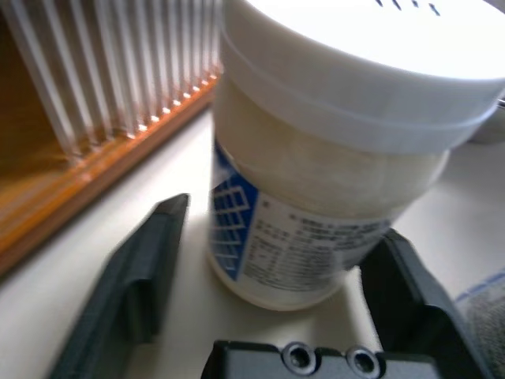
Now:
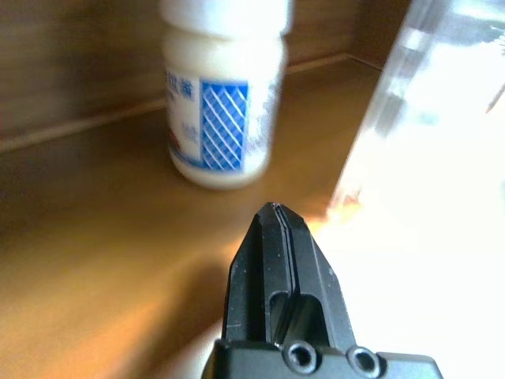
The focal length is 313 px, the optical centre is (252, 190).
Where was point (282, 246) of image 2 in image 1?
on the gripper
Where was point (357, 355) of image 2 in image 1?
on the gripper
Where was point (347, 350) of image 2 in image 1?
on the gripper
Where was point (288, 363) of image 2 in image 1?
on the gripper
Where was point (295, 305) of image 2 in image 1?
moved
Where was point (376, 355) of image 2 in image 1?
on the gripper
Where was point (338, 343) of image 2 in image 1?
on the gripper
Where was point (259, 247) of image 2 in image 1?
on the gripper
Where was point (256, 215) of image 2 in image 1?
on the gripper
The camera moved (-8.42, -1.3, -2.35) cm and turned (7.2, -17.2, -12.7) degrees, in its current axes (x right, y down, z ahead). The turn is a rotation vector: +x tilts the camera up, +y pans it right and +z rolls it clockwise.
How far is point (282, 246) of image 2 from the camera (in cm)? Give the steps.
Same point in image 1: it moves with the camera, so can't triangulate
Estimated depth ≈ 8.0 cm
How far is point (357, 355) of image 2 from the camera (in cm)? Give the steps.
Same point in image 1: it moves with the camera, so can't triangulate
Estimated depth ≈ 6.1 cm
